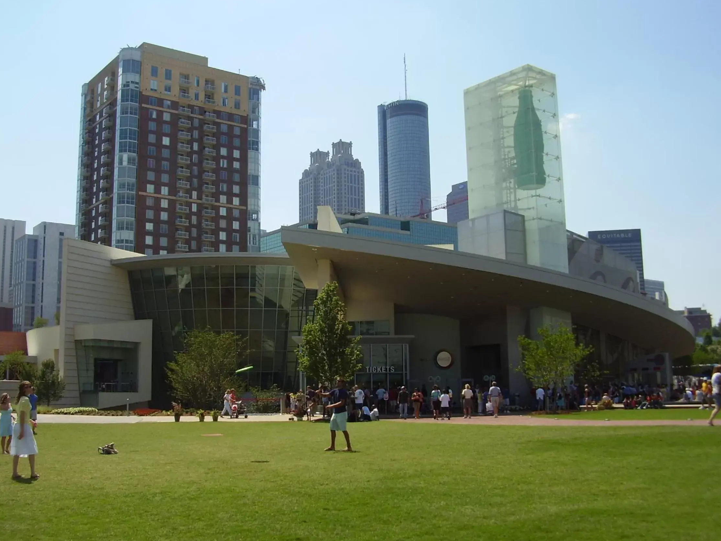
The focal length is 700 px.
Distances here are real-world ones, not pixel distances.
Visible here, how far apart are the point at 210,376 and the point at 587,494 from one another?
33736mm

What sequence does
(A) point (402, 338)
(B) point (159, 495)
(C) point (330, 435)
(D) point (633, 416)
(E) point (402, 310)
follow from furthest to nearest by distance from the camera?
1. (E) point (402, 310)
2. (A) point (402, 338)
3. (D) point (633, 416)
4. (C) point (330, 435)
5. (B) point (159, 495)

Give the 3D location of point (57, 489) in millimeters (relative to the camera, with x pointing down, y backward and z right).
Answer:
(3072, -9845, -4249)

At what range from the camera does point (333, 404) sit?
15.3 meters

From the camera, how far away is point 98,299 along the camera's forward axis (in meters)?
53.5

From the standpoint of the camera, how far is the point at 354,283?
148 ft

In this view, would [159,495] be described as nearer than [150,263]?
Yes

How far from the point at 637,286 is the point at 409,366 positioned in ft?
124

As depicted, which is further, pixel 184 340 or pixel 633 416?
pixel 184 340

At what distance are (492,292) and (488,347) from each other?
11.3 m

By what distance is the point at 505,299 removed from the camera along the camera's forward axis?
45289mm

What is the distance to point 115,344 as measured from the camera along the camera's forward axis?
53.2m

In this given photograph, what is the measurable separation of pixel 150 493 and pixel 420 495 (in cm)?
362

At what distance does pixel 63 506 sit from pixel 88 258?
4754 centimetres

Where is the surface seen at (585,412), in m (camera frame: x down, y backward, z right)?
(6.43, -31.86, 10.17)

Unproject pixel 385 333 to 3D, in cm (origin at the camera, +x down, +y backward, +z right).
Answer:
(434, -4879, 171)

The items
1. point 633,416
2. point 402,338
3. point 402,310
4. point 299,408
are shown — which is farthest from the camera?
point 402,310

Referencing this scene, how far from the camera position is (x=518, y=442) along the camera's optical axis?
15009 mm

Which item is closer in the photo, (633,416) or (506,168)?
(633,416)

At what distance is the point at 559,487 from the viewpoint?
30.7 ft

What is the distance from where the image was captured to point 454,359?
53.0 m

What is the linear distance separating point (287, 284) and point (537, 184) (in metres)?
21.2

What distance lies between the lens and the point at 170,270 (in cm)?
5482
